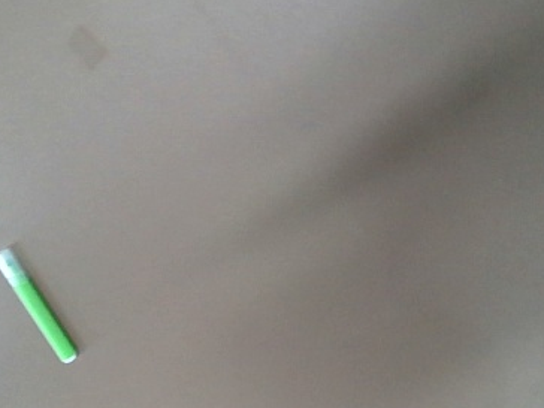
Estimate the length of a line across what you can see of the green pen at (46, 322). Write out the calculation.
Physical span ≈ 13.0 cm
Edge pixels: (0, 253), (72, 361)
Span in pixels = √((72 - 0)² + (361 - 253)²) = 130 px
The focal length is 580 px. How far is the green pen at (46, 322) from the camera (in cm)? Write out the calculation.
Distance from the camera = focal length · physical span / span in pixels = 580 · 13.0 / 130 = 58.0 cm
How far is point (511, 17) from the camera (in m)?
0.419
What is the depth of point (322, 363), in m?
0.566
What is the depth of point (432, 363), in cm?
55.3
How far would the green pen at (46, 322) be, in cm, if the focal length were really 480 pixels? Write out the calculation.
Distance from the camera = focal length · physical span / span in pixels = 480 · 13.0 / 130 = 48.0 cm
